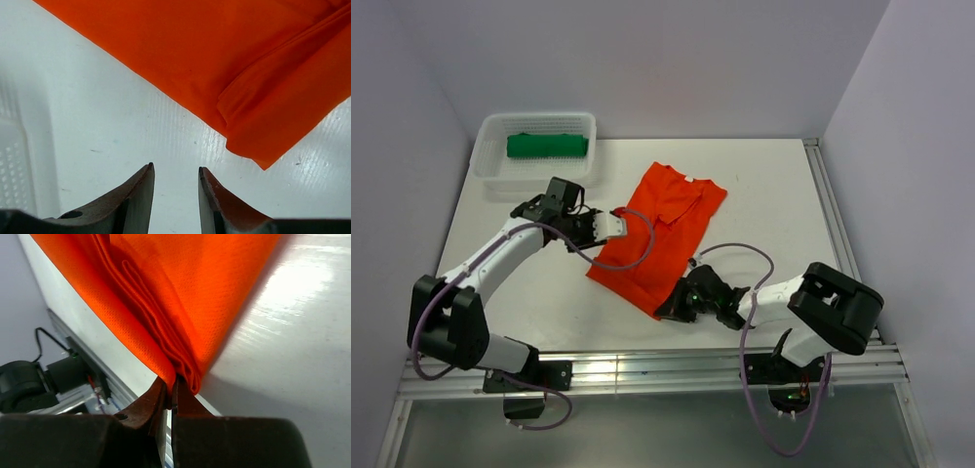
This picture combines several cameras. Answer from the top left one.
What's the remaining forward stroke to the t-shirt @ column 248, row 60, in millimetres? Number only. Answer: 100
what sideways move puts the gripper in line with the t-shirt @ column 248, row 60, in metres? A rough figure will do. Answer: right: 0.06
